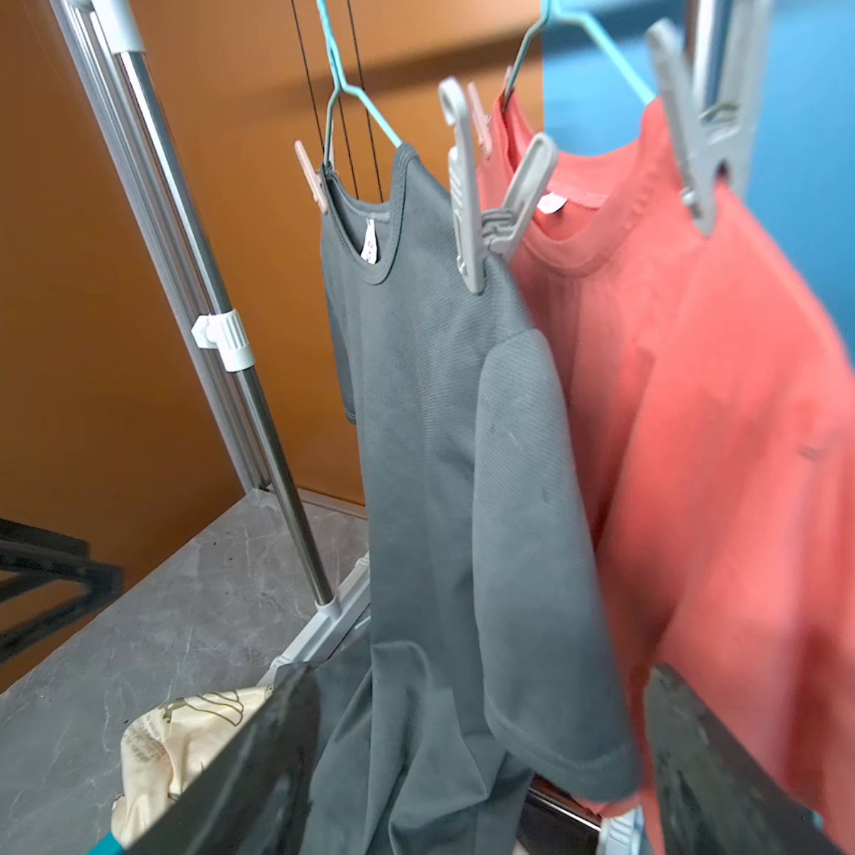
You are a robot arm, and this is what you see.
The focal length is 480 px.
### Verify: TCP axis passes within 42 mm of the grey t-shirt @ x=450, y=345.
yes

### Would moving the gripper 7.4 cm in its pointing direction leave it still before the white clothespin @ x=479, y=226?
yes

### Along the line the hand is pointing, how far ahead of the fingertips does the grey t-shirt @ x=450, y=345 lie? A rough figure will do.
around 15 cm

